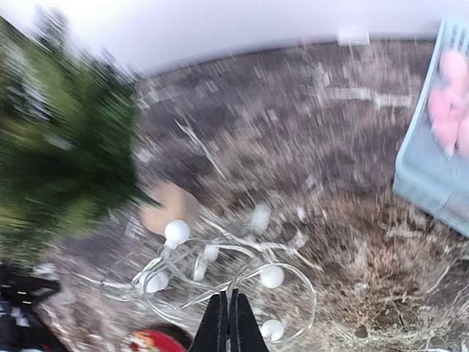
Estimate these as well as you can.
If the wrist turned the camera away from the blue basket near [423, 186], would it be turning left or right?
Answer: left
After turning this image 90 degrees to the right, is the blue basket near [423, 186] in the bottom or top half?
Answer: bottom
